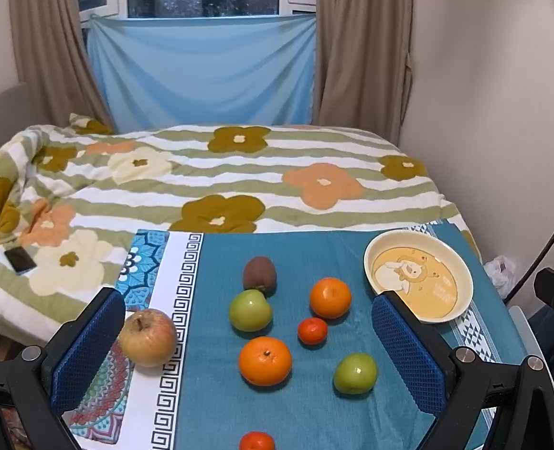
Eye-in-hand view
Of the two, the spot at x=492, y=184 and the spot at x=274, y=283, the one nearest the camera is the spot at x=274, y=283.
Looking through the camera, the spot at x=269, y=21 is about 51.2 inches away.
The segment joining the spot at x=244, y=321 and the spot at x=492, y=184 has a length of 41.3 inches.
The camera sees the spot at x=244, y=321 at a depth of 13.7 inches.
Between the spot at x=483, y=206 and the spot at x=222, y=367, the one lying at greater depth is the spot at x=483, y=206.
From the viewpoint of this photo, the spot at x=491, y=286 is 16.7 inches away.
